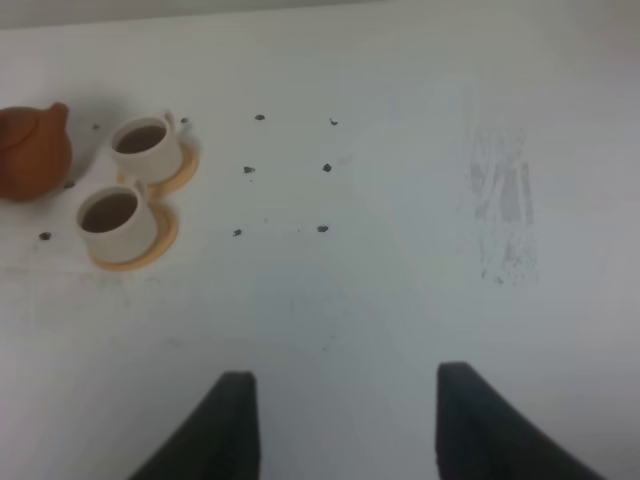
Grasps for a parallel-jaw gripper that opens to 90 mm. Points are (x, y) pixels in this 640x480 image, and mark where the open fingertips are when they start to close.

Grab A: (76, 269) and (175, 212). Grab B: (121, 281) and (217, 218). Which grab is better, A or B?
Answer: A

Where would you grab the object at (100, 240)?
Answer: [[77, 253], [163, 200]]

